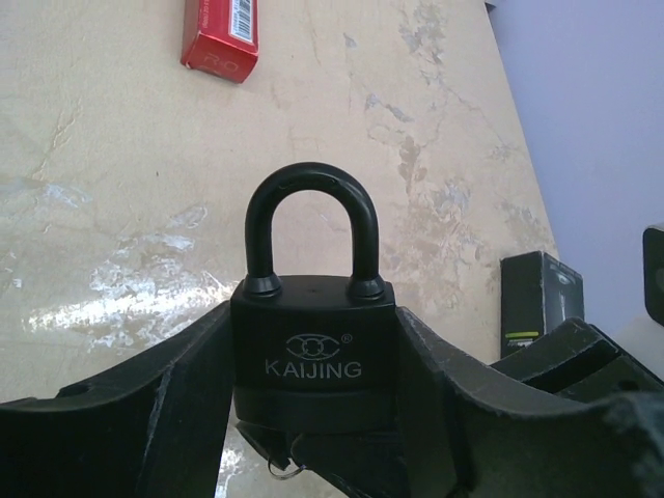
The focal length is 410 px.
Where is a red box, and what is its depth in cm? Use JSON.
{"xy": [220, 35], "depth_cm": 29.0}
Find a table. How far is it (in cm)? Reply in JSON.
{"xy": [126, 208], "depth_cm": 26.5}
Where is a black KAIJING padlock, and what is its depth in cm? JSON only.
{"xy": [312, 343], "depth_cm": 12.3}
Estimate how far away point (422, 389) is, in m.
0.103
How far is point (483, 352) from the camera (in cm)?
45.0
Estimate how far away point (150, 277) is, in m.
0.264
